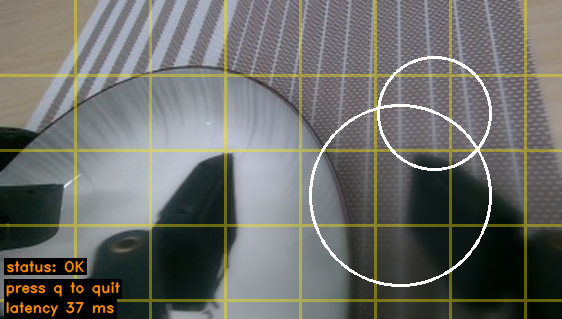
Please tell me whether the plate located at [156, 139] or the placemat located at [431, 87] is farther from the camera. plate
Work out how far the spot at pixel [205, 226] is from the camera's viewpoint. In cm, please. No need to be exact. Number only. 7
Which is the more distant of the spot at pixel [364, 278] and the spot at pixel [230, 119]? spot at pixel [230, 119]
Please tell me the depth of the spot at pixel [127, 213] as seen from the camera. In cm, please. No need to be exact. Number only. 17
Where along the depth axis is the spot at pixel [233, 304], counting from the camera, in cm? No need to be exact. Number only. 13
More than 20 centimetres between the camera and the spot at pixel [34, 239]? No.
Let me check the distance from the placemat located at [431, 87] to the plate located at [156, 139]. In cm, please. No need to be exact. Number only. 13
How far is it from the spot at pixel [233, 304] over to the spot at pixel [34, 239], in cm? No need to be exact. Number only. 8
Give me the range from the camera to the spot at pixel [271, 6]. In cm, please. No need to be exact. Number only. 21
